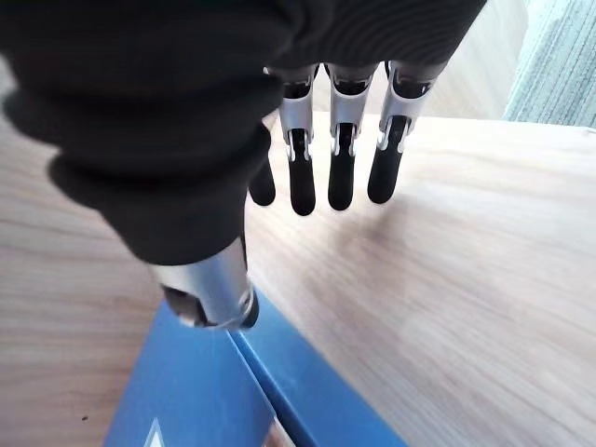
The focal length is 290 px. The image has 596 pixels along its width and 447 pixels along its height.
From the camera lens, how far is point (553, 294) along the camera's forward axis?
0.080 metres

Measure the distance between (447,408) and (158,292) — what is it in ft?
0.710

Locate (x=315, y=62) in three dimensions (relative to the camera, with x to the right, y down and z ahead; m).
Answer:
(0.007, -0.043, 0.071)

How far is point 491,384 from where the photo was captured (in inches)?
3.34

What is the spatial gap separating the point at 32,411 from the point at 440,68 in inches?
12.07

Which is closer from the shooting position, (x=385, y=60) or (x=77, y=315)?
(x=385, y=60)

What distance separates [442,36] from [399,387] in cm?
10.2

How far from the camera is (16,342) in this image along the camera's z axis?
0.202 m

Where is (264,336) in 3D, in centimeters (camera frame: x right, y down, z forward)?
(-1.0, 4.7, 14.2)

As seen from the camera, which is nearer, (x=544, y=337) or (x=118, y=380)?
(x=544, y=337)

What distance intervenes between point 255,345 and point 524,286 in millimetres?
106

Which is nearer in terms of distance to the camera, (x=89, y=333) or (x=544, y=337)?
(x=544, y=337)

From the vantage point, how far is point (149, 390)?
203 millimetres

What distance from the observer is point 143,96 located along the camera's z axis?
43 millimetres

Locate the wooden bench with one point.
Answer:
(465, 279)

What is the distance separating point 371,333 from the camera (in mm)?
113

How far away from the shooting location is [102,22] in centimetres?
3.5

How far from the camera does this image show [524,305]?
0.275ft

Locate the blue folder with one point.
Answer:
[241, 392]
